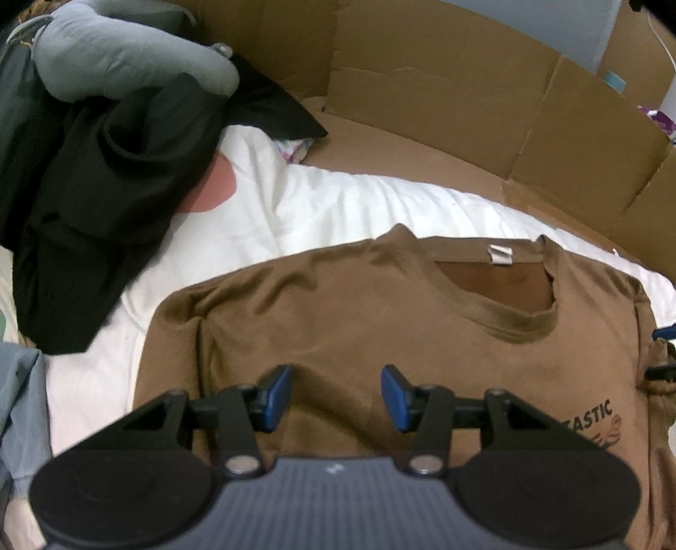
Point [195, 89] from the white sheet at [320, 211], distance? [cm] Around 14.2 centimeters, point to point.
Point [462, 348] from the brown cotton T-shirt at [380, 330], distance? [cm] Around 5.9 centimeters, point to point.
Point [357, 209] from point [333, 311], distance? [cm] Around 9.8 centimeters, point to point.
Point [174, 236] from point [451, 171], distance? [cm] Around 31.5 centimeters, point to point.
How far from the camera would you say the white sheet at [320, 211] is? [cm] It's 24.7 centimeters away.
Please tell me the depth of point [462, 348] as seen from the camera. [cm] Estimated at 20.2 centimeters.
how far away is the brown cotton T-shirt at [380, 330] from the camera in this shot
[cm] I'd say 20.3 centimeters.
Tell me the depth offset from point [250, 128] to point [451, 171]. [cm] Approximately 10.4 centimeters.
